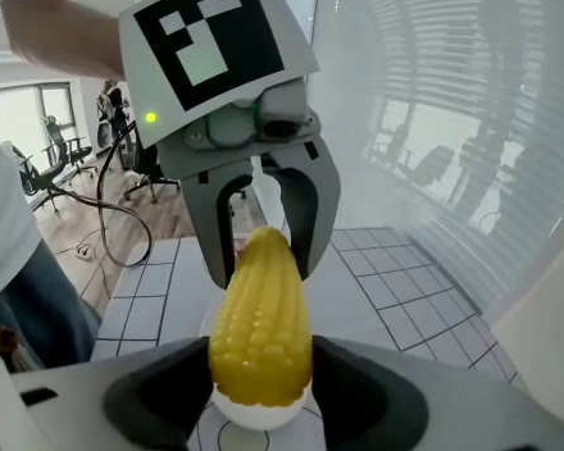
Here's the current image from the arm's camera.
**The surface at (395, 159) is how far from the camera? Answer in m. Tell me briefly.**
The surface at (395, 159) lies at roughly 0.473 m from the camera.

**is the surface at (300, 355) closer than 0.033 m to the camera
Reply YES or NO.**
NO

